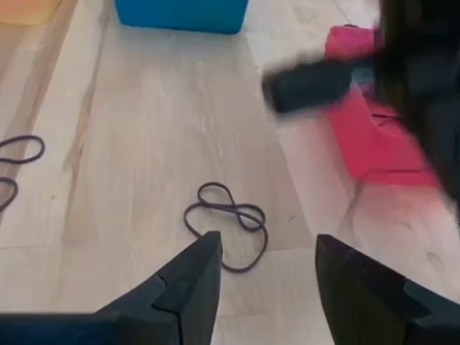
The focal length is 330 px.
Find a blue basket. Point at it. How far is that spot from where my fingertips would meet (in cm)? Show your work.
Where the fingertips would meet: at (273, 244), depth ≈ 10.9 cm
Blue basket: at (207, 16), depth ≈ 44.5 cm
Ahead = object depth - fingertip depth = 44.5 - 10.9 = 33.6 cm
Right of the fingertips ≈ -5.5 cm
Down from the fingertips ≈ -24.9 cm
Total distance = √(ahead² + right² + down²) = √(33.6² + (-5.5)² + (-24.9)²) = 42.2 cm
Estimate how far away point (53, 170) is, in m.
0.281
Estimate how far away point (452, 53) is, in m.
0.139
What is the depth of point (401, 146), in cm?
27.5
